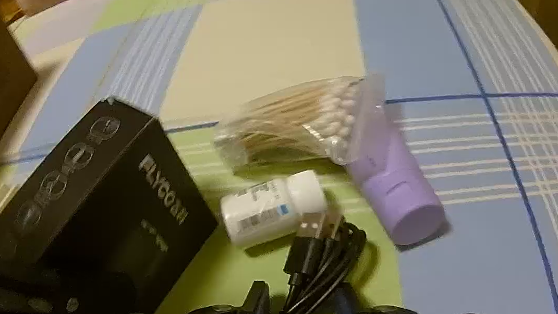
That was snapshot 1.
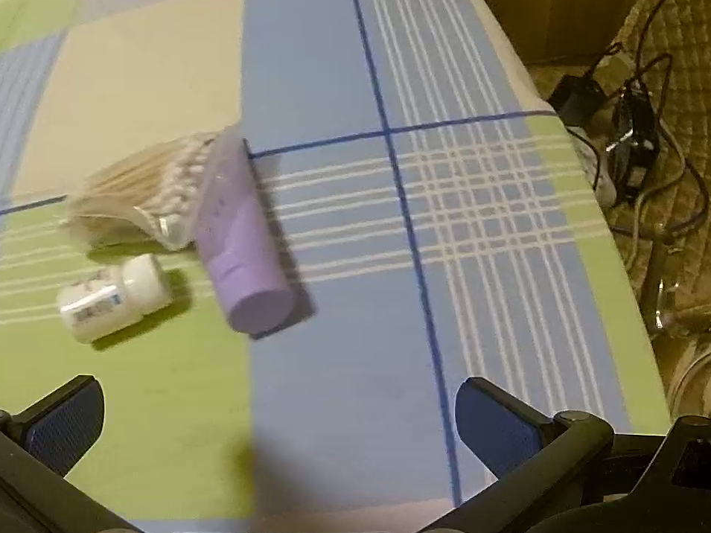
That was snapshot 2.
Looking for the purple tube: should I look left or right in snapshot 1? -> Right
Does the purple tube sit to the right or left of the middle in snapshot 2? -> Left
